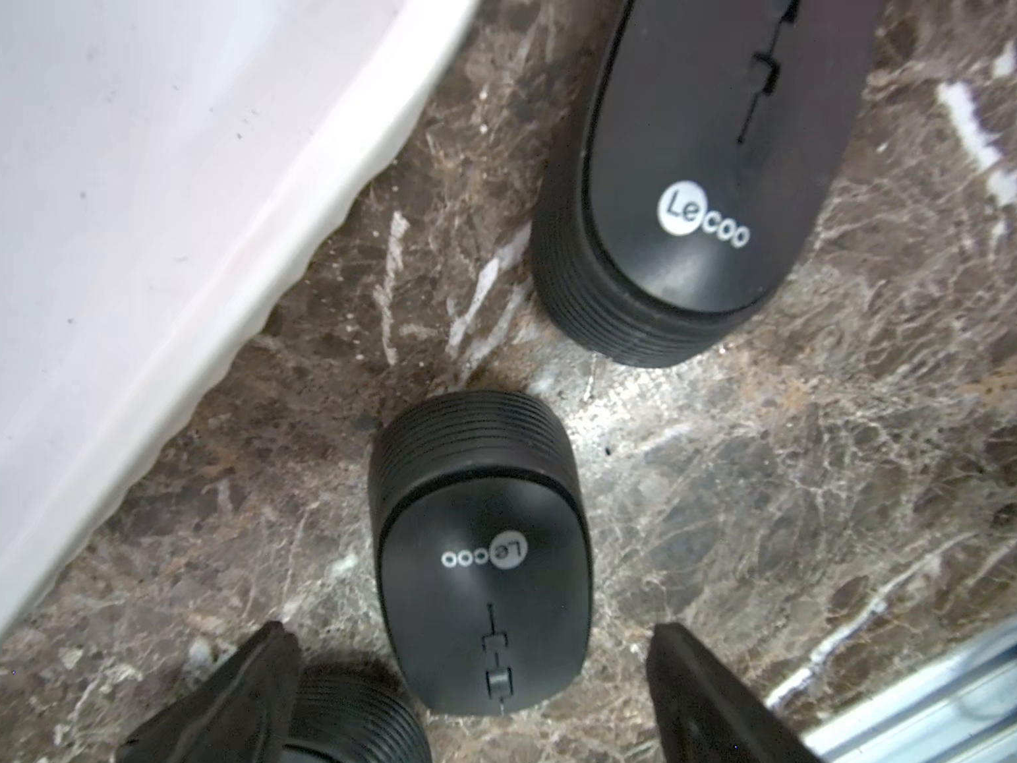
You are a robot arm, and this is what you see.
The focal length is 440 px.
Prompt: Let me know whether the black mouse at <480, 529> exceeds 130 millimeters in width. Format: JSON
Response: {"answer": false}

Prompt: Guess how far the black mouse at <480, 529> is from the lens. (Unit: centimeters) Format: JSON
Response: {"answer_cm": 10.4}

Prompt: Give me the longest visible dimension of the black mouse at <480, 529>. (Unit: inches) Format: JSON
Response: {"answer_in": 3.4}

